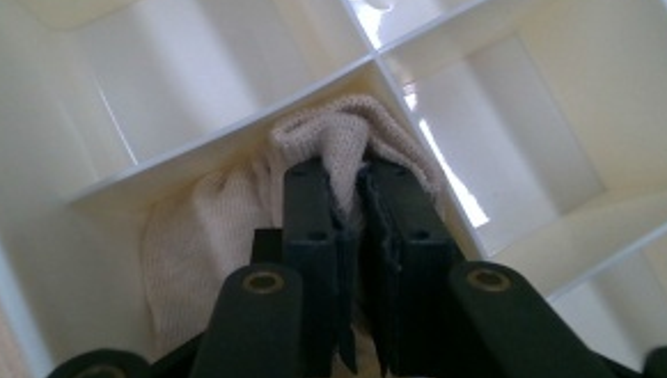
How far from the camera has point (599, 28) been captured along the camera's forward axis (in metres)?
0.13

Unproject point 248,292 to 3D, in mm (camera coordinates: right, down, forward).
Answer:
(-11, 13, 64)

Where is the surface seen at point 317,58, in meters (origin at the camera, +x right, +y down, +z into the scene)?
(-0.004, -0.035, 0.133)

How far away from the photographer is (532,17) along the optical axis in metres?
0.14

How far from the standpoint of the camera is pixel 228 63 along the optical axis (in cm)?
14.1

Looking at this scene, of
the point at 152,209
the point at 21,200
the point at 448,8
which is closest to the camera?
the point at 21,200

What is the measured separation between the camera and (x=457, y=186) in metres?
0.15

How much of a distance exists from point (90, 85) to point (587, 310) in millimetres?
154

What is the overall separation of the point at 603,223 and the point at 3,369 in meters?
0.16

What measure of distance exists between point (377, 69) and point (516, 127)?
2.76 inches

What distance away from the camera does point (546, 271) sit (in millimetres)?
116

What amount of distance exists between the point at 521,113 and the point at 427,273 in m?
0.10

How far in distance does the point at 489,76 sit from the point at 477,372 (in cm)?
11.1

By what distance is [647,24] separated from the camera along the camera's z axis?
0.378ft

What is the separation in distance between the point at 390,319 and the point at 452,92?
0.300 ft

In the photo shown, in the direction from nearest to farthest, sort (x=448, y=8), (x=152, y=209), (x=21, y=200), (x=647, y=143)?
1. (x=21, y=200)
2. (x=152, y=209)
3. (x=647, y=143)
4. (x=448, y=8)

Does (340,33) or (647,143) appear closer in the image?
(340,33)

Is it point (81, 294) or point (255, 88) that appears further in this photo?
point (255, 88)

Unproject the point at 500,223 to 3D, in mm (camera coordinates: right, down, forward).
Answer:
(48, 10, 148)

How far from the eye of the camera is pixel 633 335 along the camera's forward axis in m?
0.15

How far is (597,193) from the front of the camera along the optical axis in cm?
15.3

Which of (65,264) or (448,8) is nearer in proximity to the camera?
(65,264)

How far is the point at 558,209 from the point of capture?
15.1 centimetres
